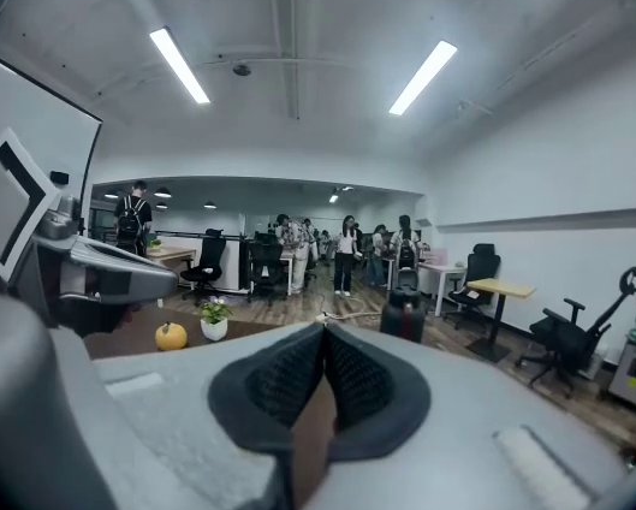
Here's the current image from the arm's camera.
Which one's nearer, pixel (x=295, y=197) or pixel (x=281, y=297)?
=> Pixel (x=281, y=297) is nearer.
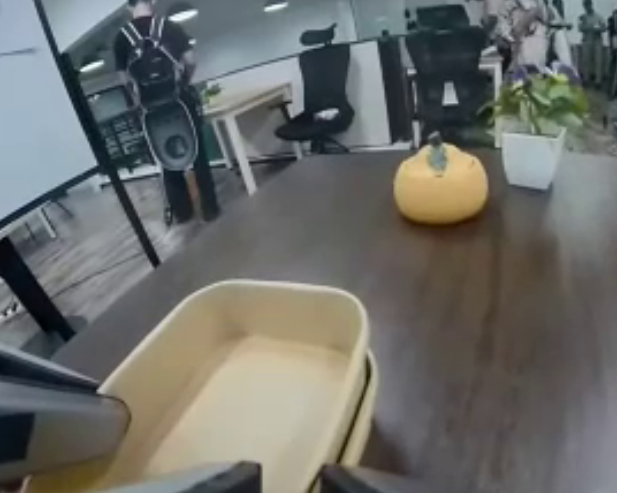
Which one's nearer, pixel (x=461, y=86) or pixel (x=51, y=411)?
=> Pixel (x=51, y=411) is nearer.
